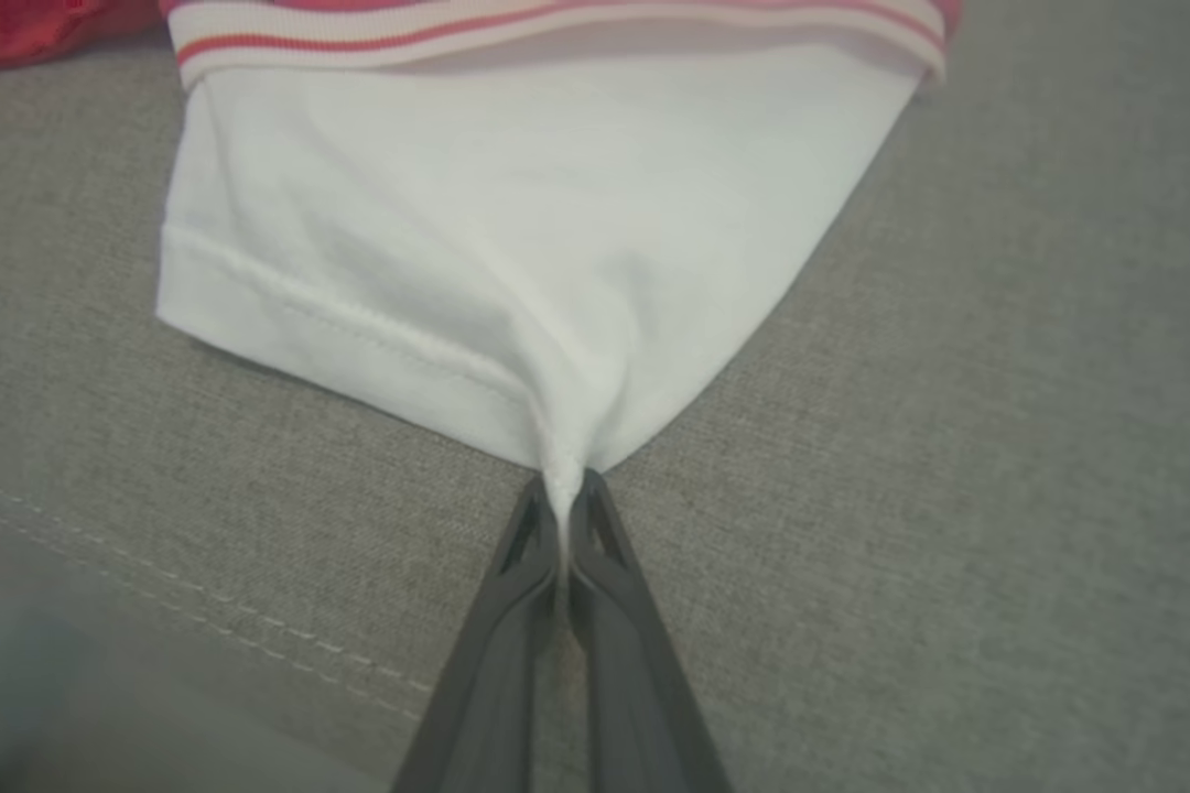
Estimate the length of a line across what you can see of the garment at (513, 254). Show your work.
True span: about 12.2 cm
Endpoints: (162, 254), (809, 254)
Span in the image = 809 - 162 = 647 px
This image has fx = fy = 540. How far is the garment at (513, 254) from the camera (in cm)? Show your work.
Distance = focal length * true span / span in the image = 540 * 12.2 / 647 = 10.2 cm
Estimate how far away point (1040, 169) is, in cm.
9.9
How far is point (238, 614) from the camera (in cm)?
10.0
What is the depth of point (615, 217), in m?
0.10
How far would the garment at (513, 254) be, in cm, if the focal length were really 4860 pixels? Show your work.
Distance = focal length * true span / span in the image = 4860 * 12.2 / 647 = 91.6 cm
